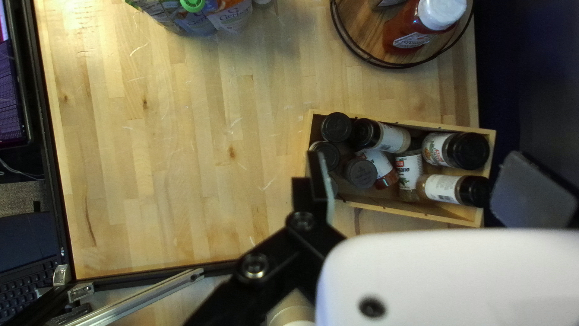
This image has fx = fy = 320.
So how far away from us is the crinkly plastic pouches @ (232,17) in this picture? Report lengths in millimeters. 489
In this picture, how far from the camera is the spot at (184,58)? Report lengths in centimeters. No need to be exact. 56
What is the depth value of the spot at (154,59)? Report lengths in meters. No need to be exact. 0.55
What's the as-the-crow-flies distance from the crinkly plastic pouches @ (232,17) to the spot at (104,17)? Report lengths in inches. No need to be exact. 9
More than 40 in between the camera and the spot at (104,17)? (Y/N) N
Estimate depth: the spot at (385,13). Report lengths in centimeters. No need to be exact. 54
